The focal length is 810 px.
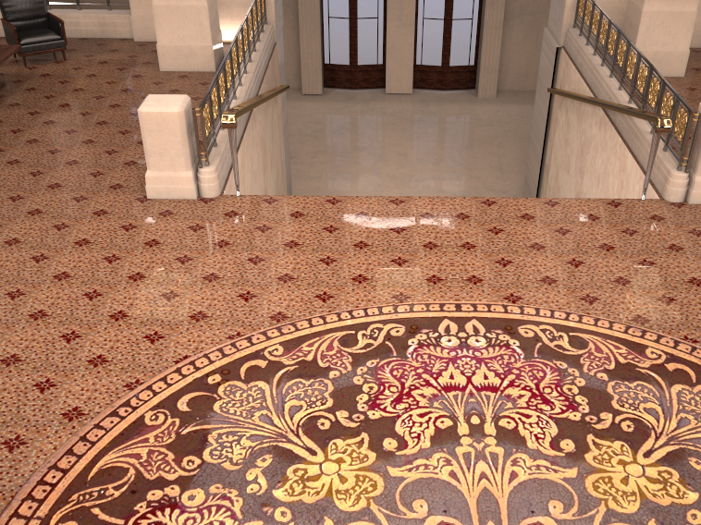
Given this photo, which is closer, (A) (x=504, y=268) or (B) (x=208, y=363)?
(B) (x=208, y=363)

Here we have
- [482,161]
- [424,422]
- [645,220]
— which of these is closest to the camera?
[424,422]

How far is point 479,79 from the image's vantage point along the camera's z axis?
743 inches

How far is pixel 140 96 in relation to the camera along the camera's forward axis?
990 centimetres

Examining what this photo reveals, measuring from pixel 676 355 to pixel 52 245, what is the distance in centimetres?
486

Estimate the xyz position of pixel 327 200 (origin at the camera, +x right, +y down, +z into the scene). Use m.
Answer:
(-0.20, -0.55, 7.47)

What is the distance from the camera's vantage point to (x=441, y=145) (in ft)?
54.5

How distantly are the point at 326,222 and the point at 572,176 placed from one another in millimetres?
4909

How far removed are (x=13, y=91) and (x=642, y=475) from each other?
337 inches

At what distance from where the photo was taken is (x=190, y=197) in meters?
7.48

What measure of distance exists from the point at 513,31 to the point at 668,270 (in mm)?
13663

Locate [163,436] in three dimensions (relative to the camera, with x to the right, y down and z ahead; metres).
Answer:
(-1.10, 1.02, 4.72)

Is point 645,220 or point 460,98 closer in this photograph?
point 645,220

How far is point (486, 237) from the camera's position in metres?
6.84

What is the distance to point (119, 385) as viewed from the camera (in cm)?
513

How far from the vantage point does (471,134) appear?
17.1m

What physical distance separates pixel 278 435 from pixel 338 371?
715 millimetres

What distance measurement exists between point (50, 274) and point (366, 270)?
242 cm

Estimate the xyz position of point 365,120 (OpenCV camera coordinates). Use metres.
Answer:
(0.33, -2.99, 17.84)

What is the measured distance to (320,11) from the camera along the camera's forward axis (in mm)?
18429

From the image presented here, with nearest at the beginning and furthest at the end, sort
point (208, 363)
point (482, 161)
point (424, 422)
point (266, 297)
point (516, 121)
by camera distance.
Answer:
1. point (424, 422)
2. point (208, 363)
3. point (266, 297)
4. point (482, 161)
5. point (516, 121)

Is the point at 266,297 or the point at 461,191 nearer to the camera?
the point at 266,297

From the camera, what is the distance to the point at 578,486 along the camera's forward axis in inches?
170
